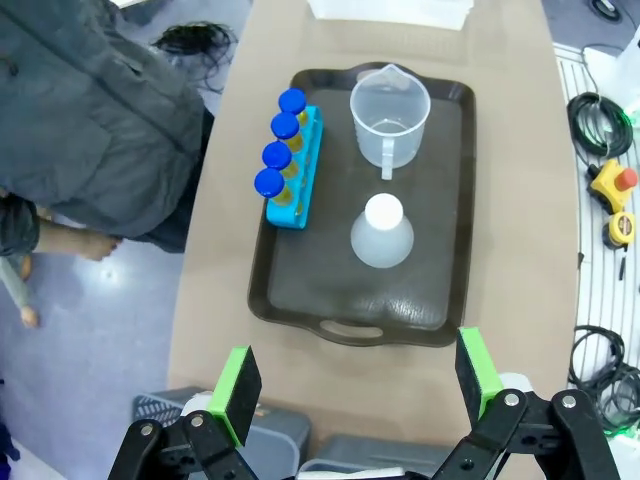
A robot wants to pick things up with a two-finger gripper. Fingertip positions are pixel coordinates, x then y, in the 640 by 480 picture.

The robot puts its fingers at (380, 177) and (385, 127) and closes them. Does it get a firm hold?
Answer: Yes

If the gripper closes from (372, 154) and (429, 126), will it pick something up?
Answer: No

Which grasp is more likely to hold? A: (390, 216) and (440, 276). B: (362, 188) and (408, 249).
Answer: B

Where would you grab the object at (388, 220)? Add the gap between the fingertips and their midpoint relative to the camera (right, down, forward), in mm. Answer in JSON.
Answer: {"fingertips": [[351, 226], [414, 205]], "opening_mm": 72, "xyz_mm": [65, -32, 385]}

